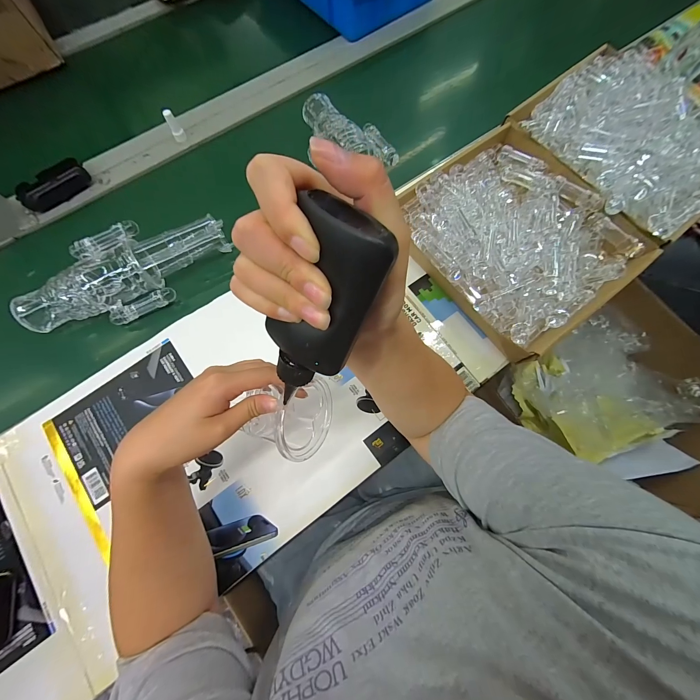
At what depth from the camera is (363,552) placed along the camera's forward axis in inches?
12.22

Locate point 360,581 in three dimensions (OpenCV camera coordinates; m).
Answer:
(0.010, 0.222, 0.287)

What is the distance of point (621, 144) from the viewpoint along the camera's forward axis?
458 millimetres

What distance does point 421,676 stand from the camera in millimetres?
204

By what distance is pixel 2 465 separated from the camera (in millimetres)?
393

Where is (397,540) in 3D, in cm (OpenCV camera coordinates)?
(4.8, 19.1, 30.0)

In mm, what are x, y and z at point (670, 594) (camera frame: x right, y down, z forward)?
(164, 125, 153)

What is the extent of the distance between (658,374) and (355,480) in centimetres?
67.9

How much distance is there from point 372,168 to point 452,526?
0.991 ft

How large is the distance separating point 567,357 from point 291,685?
742mm

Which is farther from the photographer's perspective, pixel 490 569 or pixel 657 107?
pixel 657 107

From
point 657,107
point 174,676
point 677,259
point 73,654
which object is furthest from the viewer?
point 677,259

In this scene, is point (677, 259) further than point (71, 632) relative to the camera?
Yes

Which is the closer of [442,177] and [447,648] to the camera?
[447,648]

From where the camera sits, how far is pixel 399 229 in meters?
0.140

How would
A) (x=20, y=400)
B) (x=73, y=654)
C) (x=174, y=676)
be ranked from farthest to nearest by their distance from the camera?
(x=20, y=400), (x=73, y=654), (x=174, y=676)

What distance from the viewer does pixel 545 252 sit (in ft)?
1.406

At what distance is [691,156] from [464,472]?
0.618m

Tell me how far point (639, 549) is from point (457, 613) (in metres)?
0.125

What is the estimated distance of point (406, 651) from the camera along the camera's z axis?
8.81 inches

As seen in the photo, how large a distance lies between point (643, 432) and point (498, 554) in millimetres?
582

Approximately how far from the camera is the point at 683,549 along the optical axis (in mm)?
161

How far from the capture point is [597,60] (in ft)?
1.675
